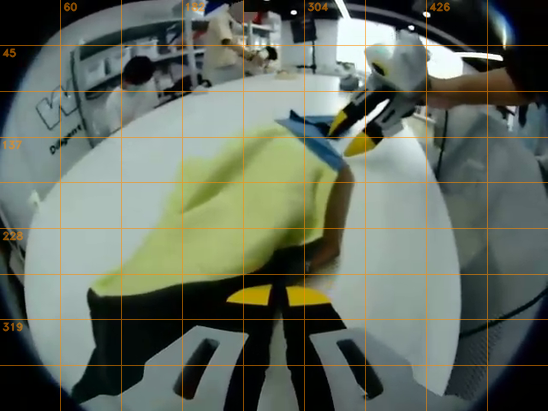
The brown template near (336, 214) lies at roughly 17.4 cm from the camera.
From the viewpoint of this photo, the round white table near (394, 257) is 14.0 cm away.
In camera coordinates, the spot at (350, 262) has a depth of 14.1 cm.
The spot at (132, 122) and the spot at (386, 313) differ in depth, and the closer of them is the spot at (386, 313).
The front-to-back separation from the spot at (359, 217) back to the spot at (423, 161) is 9.1 cm.
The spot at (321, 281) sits 13.1 cm from the camera.
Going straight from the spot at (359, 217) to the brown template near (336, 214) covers 2.6 cm.
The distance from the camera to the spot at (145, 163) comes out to 27.7 cm.
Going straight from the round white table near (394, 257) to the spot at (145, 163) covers 41.0 cm.
